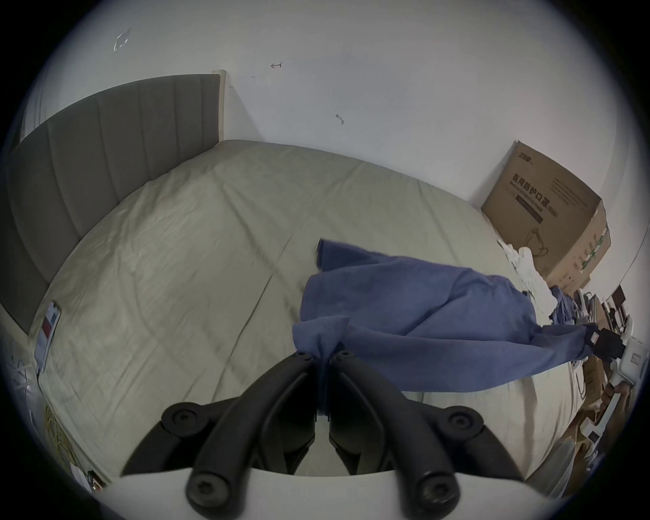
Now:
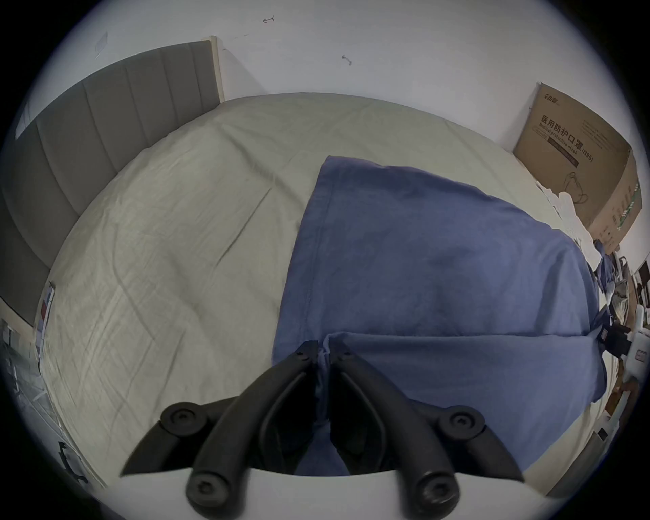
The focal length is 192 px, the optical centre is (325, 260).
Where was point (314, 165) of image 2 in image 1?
[303, 256]
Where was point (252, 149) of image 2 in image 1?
[253, 228]
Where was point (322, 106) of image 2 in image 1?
[311, 173]
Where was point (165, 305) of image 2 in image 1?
[201, 360]
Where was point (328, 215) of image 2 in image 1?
[311, 306]
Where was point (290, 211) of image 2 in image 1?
[286, 299]
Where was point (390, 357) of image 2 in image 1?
hidden
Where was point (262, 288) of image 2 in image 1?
[271, 355]
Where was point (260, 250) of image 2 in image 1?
[267, 329]
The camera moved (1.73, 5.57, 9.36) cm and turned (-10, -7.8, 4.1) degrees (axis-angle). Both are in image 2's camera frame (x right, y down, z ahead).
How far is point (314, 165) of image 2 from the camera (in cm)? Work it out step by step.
Match in image 1: (303, 256)
Lens distortion: too large to triangulate
Depth ≈ 21.9 cm
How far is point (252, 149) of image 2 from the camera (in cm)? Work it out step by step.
Match in image 1: (253, 228)
Lens distortion: too large to triangulate
Depth ≈ 24.8 cm
